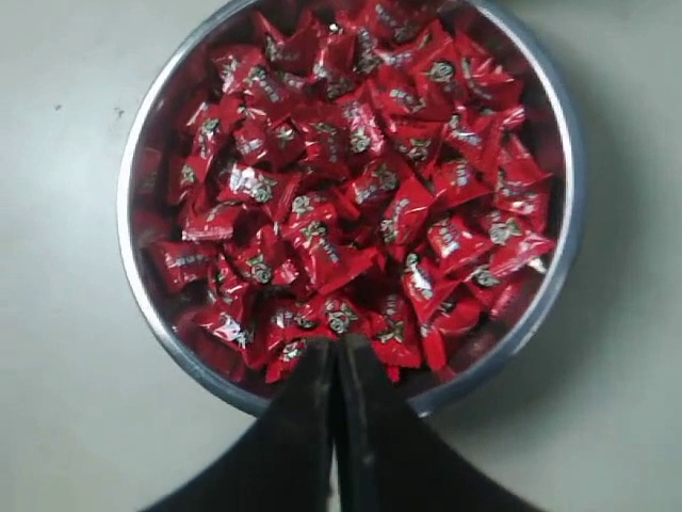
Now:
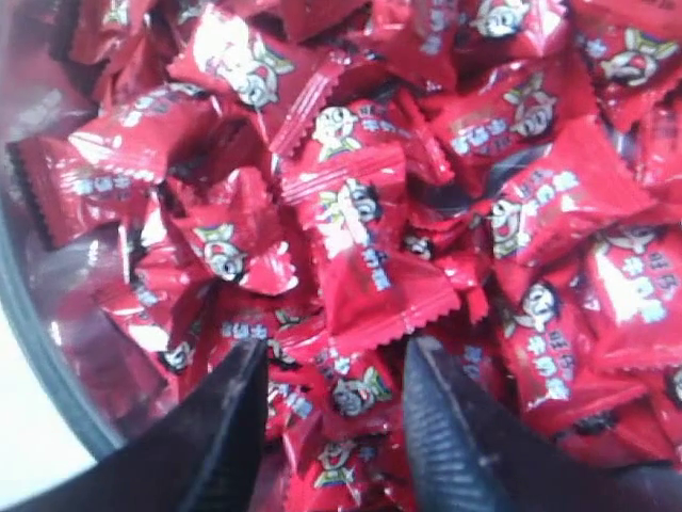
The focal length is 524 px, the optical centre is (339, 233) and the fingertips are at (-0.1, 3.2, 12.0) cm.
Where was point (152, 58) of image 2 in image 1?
[208, 195]
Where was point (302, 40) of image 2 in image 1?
[279, 169]
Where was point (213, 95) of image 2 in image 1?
[243, 202]
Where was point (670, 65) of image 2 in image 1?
[432, 148]
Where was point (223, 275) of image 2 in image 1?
[262, 281]
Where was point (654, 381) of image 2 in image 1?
[464, 276]
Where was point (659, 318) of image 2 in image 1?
[457, 248]
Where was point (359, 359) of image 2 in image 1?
[335, 299]
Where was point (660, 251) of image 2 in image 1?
[451, 222]
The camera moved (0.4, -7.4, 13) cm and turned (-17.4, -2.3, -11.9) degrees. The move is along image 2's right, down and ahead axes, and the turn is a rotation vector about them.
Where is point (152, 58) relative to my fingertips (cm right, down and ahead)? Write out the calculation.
Match in image 1: (208, 195)
Lens distortion: small
With the camera's turn undone = (208, 195) rotated by (17.4, 2.3, 11.9) degrees = (249, 1)
Disparity in x = 249 - 152 = 97 px
Pixels from centre = 249 - 339 = -90 px
Depth = (focal length · move right - pixels from centre · move ahead) / disparity = (524 · 0.4 - (-90) · 13) / 97 = (209.6 - (-1170)) / 97 = 1379.6 / 97 = 14.2 cm
Right of the camera = (x - centre x) · depth / focal length = (152 - 339) · 14.2 / 524 = -5.1 cm
Down from the camera = (y - centre y) · depth / focal length = (58 - 233) · 14.2 / 524 = -4.7 cm
Offset = (right, down, depth) - fingertips = (-5.1, -4.7, 14.2) - (-0.1, 3.2, 12.0) = (-5.0, -7.9, 2.2) cm
Between the fingers? no
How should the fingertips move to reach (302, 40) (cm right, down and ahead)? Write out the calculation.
Match in image 1: (279, 169)
Lens distortion: small
With the camera's turn undone = (279, 169) rotated by (17.4, 2.3, 11.9) degrees = (329, -13)
Disparity in y = -13 - 40 = -53 px
Pixels from centre = -13 - 233 = -246 px
Depth = (focal length · move down - pixels from centre · move ahead) / disparity = (524 · (-7.4) - (-246) · 13) / (-53) = (-3877.6 - (-3198)) / (-53) = -679.6 / (-53) = 12.8 cm
Right of the camera = (x - centre x) · depth / focal length = (302 - 339) · 12.8 / 524 = -0.9 cm
Down from the camera = (y - centre y) · depth / focal length = (40 - 233) · 12.8 / 524 = -4.7 cm
Offset = (right, down, depth) - fingertips = (-0.9, -4.7, 12.8) - (-0.1, 3.2, 12.0) = (-0.8, -7.9, 0.8) cm
Between the fingers? no
